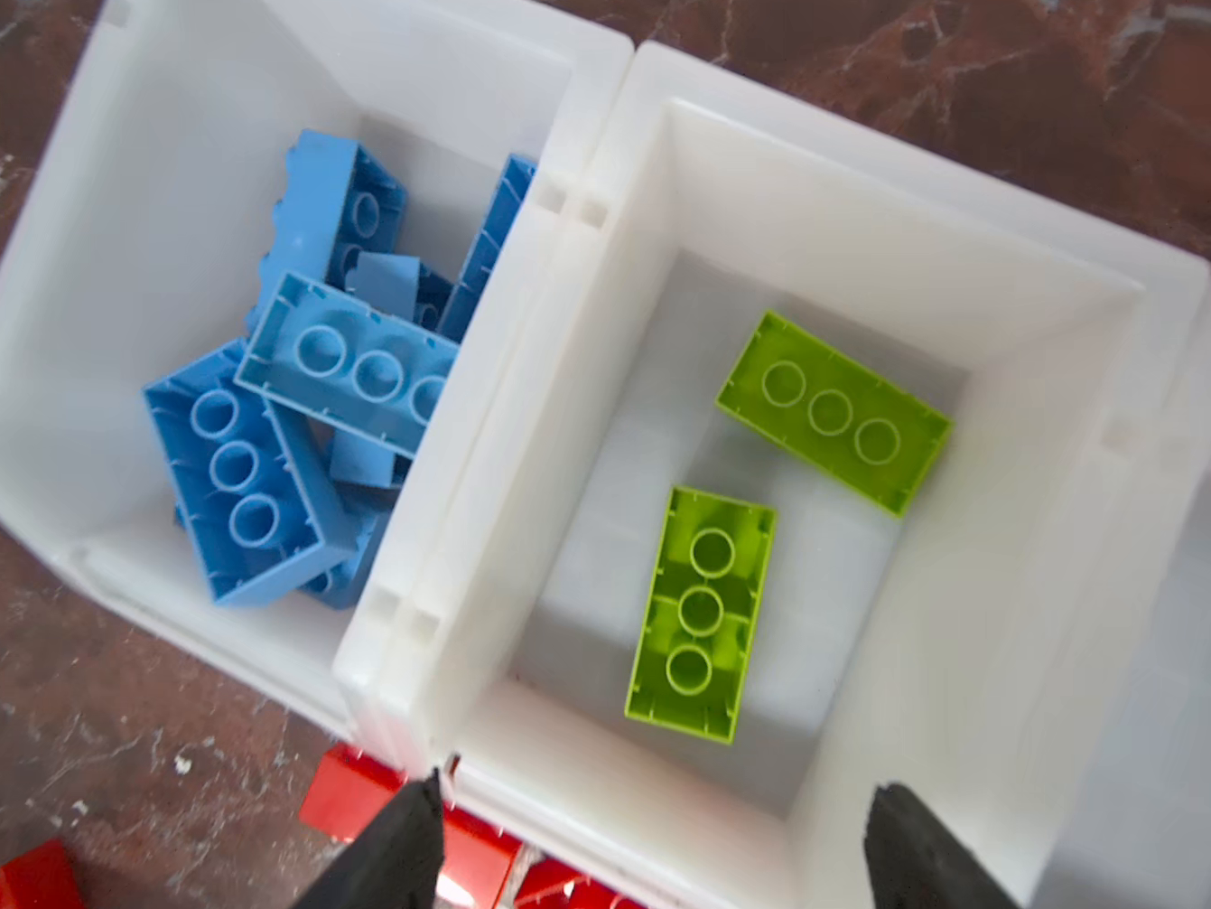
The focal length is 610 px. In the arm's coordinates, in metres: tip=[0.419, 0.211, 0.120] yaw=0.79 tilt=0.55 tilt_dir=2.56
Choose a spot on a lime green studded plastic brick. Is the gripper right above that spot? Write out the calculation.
Lime green studded plastic brick: pixel (713, 550)
Where the gripper would land: (673, 669)
Error right in the image ~ 0.012 m
Error up in the image ~ 0.032 m
Image right, in the arm's axes = (cos(yaw), sin(yaw)) = (cos(0.79), sin(0.79)) = (0.704, 0.710)
Image up, in the arm's axes = (-sin(yaw), cos(yaw)) = (-0.710, 0.704)
Move = error right * image right + error up * image up = 0.012 * (0.704, 0.710) + 0.032 * (-0.710, 0.704) = (-0.014, 0.031) m
New position = tip + move = (0.419, 0.211) + (-0.014, 0.031) = (0.405, 0.242) m
Length of the move = sqrt((-0.014)**2 + 0.031**2) = 0.034 m
Lined up (within 0.02 m)? 0.034 >= 0.02, so no
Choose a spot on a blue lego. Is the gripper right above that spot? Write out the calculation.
Blue lego: pixel (268, 523)
Where the gripper would land: (673, 669)
Error right in the image ~ -0.112 m
Error up in the image ~ 0.039 m
Image right, in the arm's axes = (cos(yaw), sin(yaw)) = (cos(0.79), sin(0.79)) = (0.704, 0.710)
Image up, in the arm's axes = (-sin(yaw), cos(yaw)) = (-0.710, 0.704)
Move = error right * image right + error up * image up = -0.112 * (0.704, 0.710) + 0.039 * (-0.710, 0.704) = (-0.107, -0.052) m
New position = tip + move = (0.419, 0.211) + (-0.107, -0.052) = (0.312, 0.159) m
Length of the move = sqrt((-0.107)**2 + (-0.052)**2) = 0.119 m
Lined up (within 0.02 m)? 0.119 >= 0.02, so no
